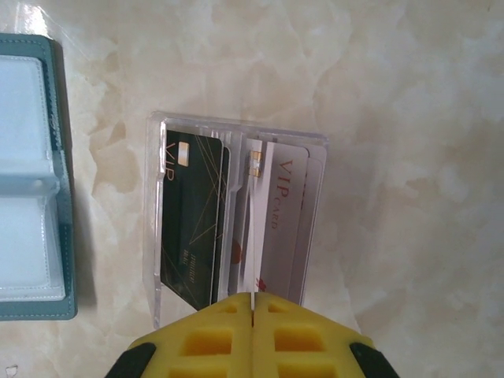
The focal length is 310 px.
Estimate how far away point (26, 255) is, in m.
0.165
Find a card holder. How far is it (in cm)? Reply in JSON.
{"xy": [37, 285], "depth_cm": 17.2}
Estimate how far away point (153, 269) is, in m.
0.192
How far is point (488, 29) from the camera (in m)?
0.172
